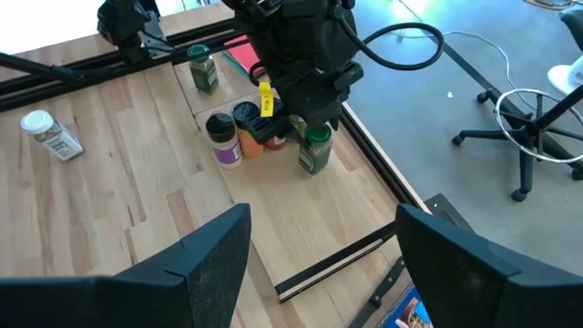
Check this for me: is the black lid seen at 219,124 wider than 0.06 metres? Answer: nope
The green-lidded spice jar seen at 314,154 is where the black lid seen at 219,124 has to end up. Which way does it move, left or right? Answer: right
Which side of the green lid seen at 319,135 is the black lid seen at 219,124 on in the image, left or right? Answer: left
